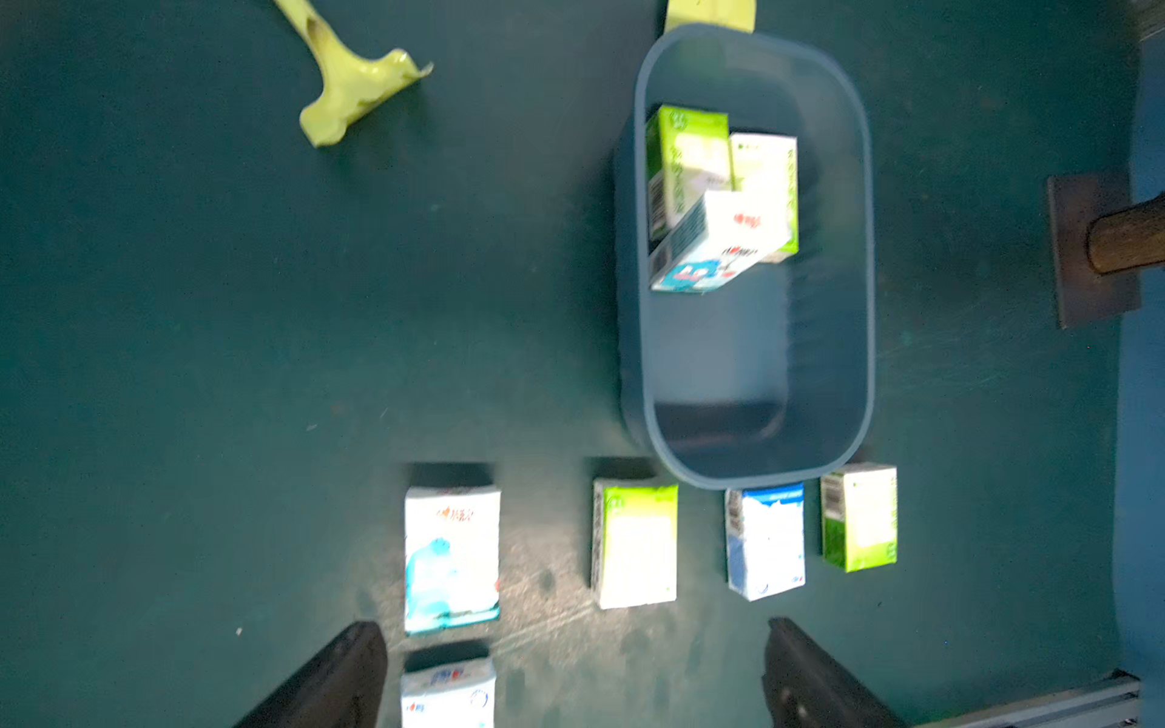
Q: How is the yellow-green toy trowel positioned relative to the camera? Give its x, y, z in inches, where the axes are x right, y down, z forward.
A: (-4.6, -6.2, 8.8)
